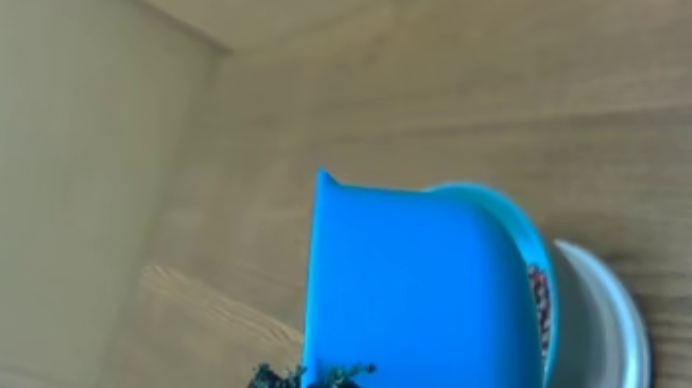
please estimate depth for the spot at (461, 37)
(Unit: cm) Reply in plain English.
The estimated depth of the spot at (461, 37) from the camera is 58.8 cm.
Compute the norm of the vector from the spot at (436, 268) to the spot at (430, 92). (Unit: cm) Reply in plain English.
distance from the spot at (436, 268) to the spot at (430, 92) is roughly 48.6 cm
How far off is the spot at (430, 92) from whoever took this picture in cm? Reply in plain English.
The depth of the spot at (430, 92) is 59.5 cm.
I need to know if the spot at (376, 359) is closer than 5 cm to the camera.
No.
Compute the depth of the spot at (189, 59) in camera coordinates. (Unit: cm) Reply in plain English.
Looking through the camera, the spot at (189, 59) is about 109.4 cm away.
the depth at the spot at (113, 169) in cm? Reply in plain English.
Seen from the camera, the spot at (113, 169) lies at a depth of 105.7 cm.
